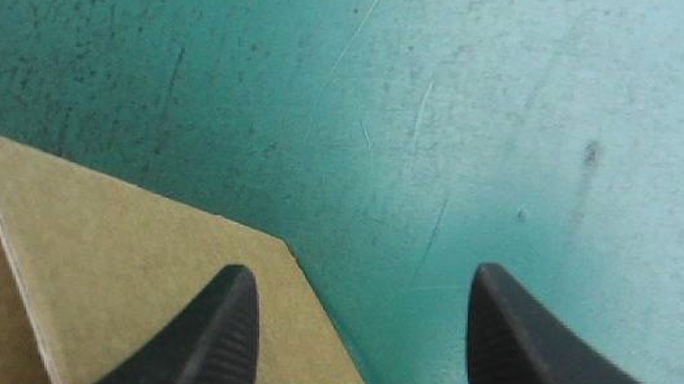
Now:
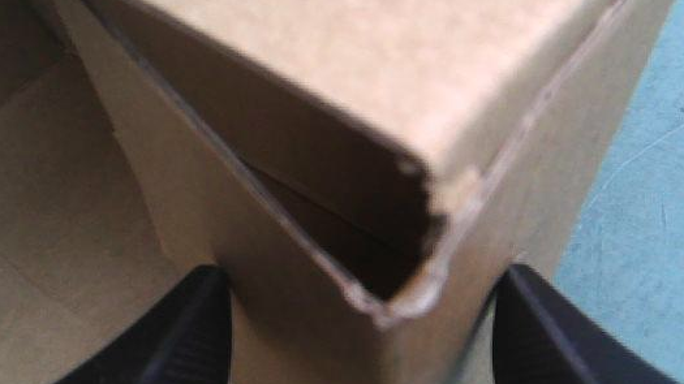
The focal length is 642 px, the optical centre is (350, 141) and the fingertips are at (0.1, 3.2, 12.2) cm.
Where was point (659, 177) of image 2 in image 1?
[352, 92]
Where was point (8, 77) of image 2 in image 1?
out of view
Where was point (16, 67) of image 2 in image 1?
out of view
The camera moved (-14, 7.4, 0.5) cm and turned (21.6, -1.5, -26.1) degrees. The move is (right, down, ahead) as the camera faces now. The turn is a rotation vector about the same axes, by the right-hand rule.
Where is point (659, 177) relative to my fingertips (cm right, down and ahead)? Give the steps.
In image 1: (352, 92)
Lens distortion: small
With the camera's turn undone = (352, 92) rotated by (-21.6, 1.5, 26.1) degrees = (335, 342)
Shift in x = 335 - 659 = -324 px
Pixels from centre = 335 - 350 = -15 px
Depth = (focal length * move right - pixels from centre * move ahead) / shift = (642 * (-14) - (-15) * 0.5) / (-324) = (-8988 - (-7.5)) / (-324) = -8980.5 / (-324) = 27.7 cm
Right of the camera = (x - centre x) * depth / focal length = (659 - 350) * 27.7 / 642 = 13.3 cm
Down from the camera = (y - centre y) * depth / focal length = (177 - 141) * 27.7 / 642 = 1.6 cm
Offset = (right, down, depth) - fingertips = (13.3, 1.6, 27.7) - (0.1, 3.2, 12.2) = (13.2, -1.6, 15.5) cm
Between the fingers? no
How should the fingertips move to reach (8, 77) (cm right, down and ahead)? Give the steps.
In image 1: out of view, so can't triangulate
Depth: about 31.1 cm
Right of the camera: about -16.4 cm
Down from the camera: about -3.1 cm
Offset = (right, down, depth) - fingertips = (-16.4, -3.1, 31.1) - (0.1, 3.2, 12.2) = (-16.5, -6.3, 18.9) cm
Between the fingers? no
